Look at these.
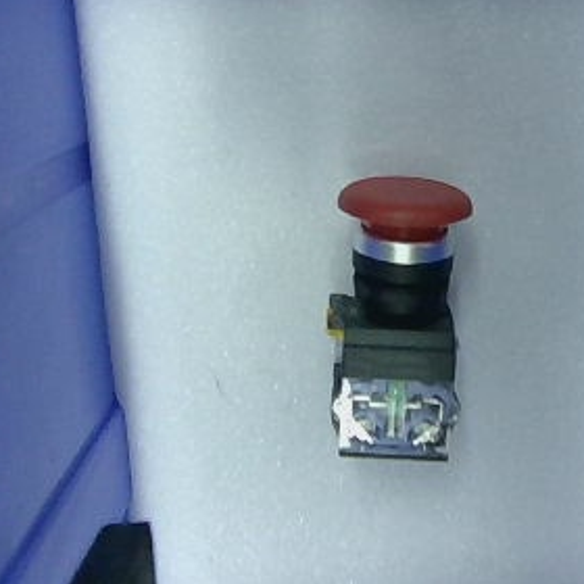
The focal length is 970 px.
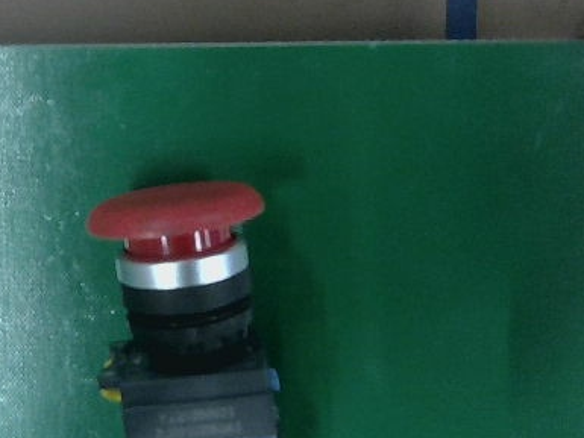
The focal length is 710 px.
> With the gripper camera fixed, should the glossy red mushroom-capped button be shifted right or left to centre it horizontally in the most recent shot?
right
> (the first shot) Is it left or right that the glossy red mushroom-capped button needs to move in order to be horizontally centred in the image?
left
